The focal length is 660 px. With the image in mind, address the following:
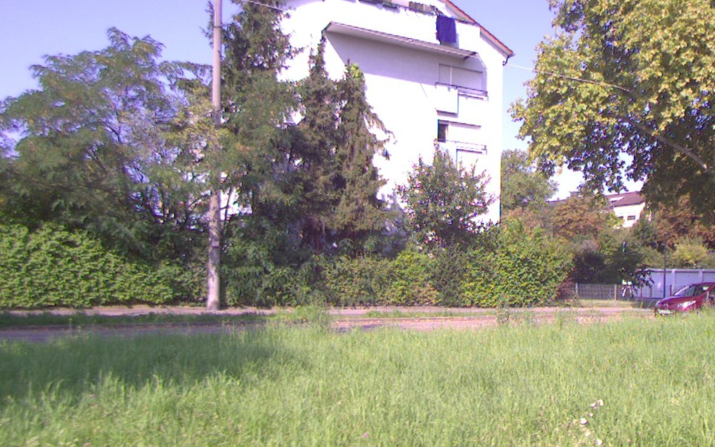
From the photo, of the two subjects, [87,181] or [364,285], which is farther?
[364,285]

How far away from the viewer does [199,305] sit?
2074 centimetres

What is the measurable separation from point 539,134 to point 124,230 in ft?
56.6

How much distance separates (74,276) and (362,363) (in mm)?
18520

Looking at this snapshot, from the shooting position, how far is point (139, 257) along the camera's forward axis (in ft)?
79.0

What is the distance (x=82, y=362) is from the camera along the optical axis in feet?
22.7

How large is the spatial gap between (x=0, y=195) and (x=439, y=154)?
15775 mm

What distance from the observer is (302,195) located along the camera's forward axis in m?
26.0

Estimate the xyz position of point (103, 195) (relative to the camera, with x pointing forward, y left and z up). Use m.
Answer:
(23.86, 8.29, 0.84)

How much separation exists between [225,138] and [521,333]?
59.7 feet

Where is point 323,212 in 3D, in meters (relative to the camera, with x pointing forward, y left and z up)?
(26.13, 1.23, 0.41)

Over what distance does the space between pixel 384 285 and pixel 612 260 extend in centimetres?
1687

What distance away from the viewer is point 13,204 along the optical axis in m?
23.9

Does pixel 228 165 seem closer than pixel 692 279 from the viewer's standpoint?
Yes

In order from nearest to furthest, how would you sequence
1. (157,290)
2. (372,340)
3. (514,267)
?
(372,340), (157,290), (514,267)

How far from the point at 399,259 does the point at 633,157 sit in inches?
553

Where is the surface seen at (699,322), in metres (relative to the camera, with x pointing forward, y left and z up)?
(10.03, -5.59, -1.53)

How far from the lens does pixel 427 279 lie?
28024mm

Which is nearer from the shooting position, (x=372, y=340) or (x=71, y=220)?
(x=372, y=340)

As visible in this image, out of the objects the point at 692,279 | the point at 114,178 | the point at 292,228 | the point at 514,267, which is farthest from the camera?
the point at 692,279

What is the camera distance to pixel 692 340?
26.0 feet

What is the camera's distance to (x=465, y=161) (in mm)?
34536

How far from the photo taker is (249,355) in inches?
290
